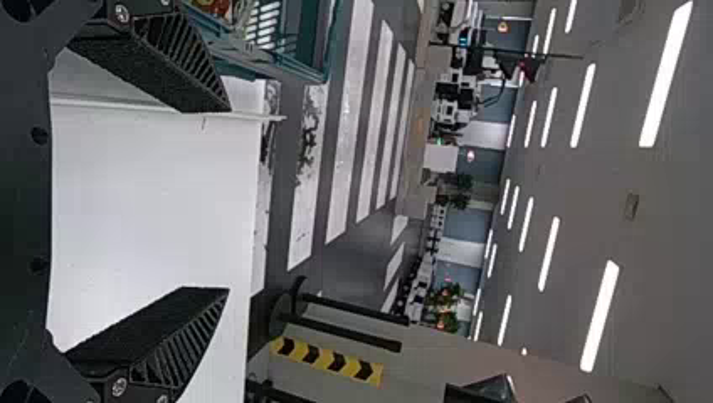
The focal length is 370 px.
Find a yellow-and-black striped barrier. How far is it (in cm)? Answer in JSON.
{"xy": [325, 360], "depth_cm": 245.3}
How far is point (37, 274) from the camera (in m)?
0.12
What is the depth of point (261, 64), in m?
0.32
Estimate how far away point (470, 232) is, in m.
13.23
